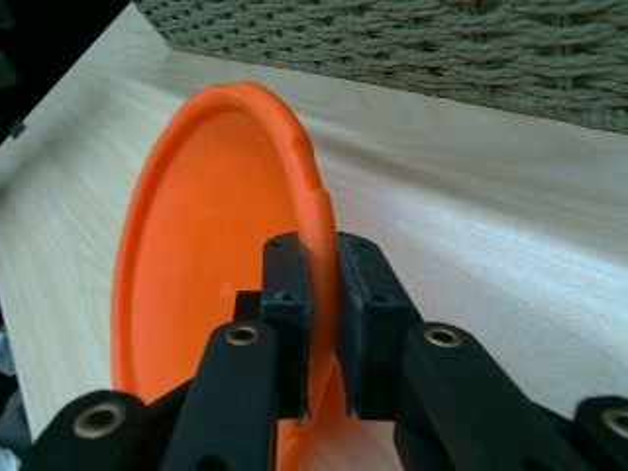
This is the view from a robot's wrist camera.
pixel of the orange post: No orange post in this image
depth at the basket at x=468, y=50: 16.0 centimetres
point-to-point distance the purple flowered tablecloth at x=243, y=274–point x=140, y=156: No purple flowered tablecloth visible
